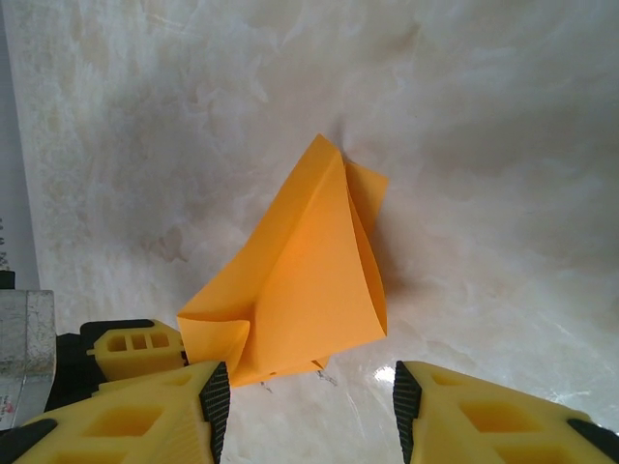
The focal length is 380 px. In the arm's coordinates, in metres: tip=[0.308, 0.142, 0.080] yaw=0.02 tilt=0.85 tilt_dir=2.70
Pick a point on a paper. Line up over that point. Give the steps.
Paper: at (319, 292)
Where the gripper would land: (444, 315)
Error right in the image ≈ -0.053 m
Error up in the image ≈ 0.002 m
Image right, in the arm's axes = (cos(yaw), sin(yaw)) = (cos(0.02), sin(0.02)) = (1.000, 0.020)
Image up, in the arm's axes = (-sin(yaw), cos(yaw)) = (-0.020, 1.000)
Move = error right * image right + error up * image up = -0.053 * (1.000, 0.020) + 0.002 * (-0.020, 1.000) = (-0.053, 0.001) m
New position = tip + move = (0.308, 0.142) + (-0.053, 0.001) = (0.255, 0.143) m
Distance to move = sqrt((-0.053)^2 + 0.001^2) = 0.053 m
Lined up to begin with (within 0.02 m)? 0.053 >= 0.02, so no
